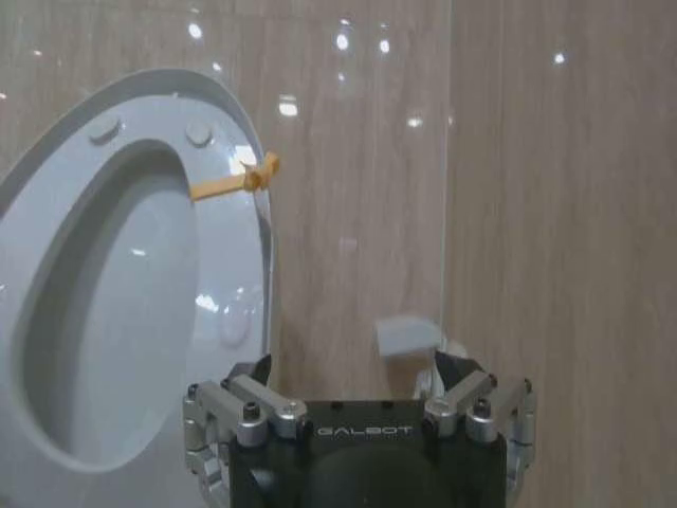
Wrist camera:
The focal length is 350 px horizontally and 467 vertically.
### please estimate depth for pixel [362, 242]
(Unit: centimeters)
Roughly 72.5 centimeters.

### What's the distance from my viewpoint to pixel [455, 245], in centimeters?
It's roughly 65.8 centimeters from the lens.

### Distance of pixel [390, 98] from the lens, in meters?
It's about 0.747 meters away.

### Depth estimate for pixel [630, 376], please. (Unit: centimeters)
It's roughly 24.6 centimeters from the lens.

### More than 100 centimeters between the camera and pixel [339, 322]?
no

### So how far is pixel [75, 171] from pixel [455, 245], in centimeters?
It's about 60.9 centimeters.

